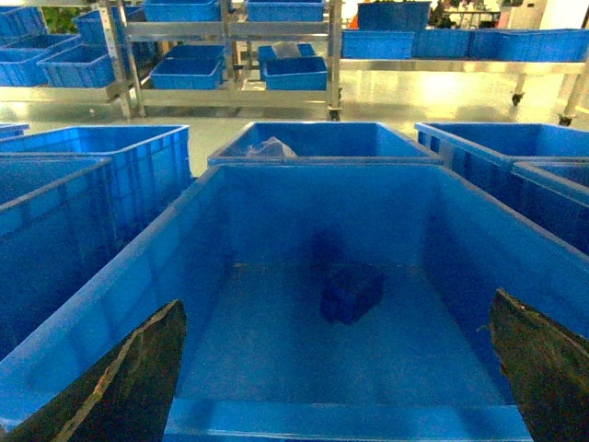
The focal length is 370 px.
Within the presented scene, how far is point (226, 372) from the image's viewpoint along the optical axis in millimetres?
376

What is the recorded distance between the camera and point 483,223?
1.219ft

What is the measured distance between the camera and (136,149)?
2.212 feet

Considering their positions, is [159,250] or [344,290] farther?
[344,290]

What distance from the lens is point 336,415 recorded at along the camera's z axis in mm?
161

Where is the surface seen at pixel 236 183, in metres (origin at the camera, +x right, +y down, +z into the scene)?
(-0.093, -0.066, 0.525)

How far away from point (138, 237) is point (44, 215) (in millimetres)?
202

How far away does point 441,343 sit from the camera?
1.316 feet

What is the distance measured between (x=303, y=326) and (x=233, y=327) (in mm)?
83

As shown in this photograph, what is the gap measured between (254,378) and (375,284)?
0.587 feet

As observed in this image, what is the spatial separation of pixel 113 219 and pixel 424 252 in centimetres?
47.1

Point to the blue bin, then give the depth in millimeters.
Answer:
(111,305), 227 millimeters

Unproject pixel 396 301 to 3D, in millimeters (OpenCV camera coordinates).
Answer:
(119, 91, 476)

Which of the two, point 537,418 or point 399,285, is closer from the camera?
point 537,418

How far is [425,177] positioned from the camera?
514 mm

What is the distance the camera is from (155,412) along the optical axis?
83 mm

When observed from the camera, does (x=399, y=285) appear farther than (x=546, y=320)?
Yes

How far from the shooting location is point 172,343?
3.59 inches
